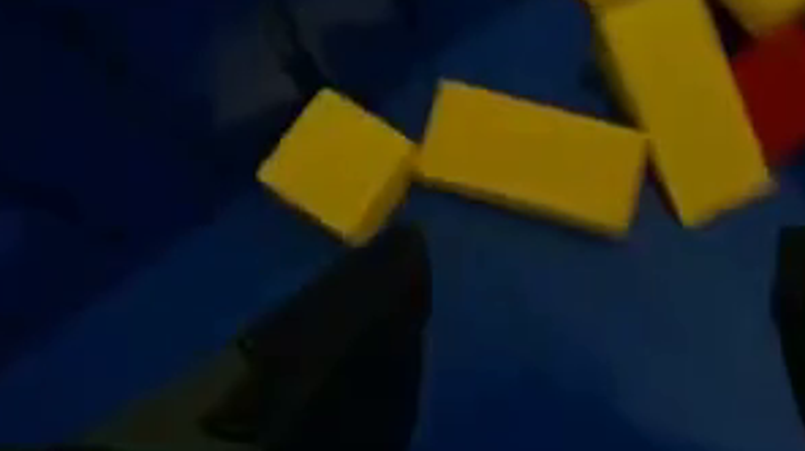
the yellow blocks length estimate	2.4 inches
camera-to-yellow blocks distance	10.6 inches
width across the yellow blocks	1.2 inches
